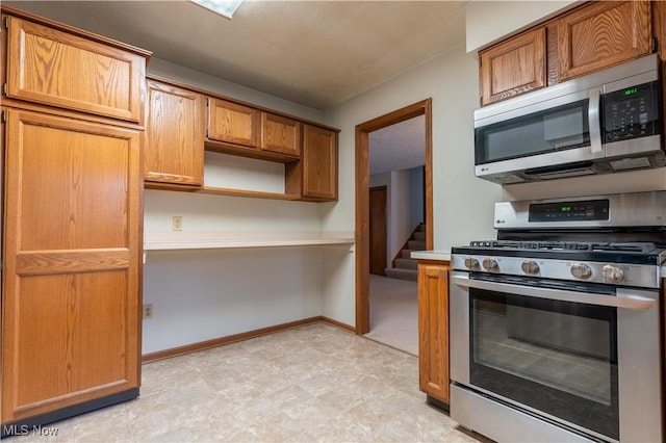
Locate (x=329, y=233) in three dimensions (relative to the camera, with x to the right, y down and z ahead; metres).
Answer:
(-0.04, 0.13, 3.56)

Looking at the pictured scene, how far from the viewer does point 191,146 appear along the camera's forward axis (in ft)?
8.09

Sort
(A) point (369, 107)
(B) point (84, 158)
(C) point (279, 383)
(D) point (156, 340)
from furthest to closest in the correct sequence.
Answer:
(A) point (369, 107) > (D) point (156, 340) > (C) point (279, 383) > (B) point (84, 158)

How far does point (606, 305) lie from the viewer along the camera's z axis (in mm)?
1189

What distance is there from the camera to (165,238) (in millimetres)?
2564

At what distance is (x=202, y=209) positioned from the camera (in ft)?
9.20

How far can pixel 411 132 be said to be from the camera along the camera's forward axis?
4508 mm

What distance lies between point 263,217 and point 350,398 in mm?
1861

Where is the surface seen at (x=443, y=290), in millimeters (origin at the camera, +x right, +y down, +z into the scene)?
(602, 376, 1735)

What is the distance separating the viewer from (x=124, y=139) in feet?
6.17

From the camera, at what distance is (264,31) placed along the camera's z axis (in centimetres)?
219

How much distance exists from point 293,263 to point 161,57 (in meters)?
2.18

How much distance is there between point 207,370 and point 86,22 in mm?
2510

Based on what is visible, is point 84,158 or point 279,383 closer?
point 84,158

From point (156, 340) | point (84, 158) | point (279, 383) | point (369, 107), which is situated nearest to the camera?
point (84, 158)

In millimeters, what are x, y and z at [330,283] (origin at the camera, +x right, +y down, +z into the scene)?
(-29, 686, 3541)

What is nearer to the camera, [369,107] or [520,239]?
[520,239]

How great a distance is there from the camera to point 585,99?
1.45 m

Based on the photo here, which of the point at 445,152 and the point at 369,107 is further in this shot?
the point at 369,107

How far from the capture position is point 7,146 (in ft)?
5.17

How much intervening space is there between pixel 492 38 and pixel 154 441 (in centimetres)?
275

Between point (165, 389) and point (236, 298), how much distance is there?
3.36 ft

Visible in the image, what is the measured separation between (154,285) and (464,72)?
286cm
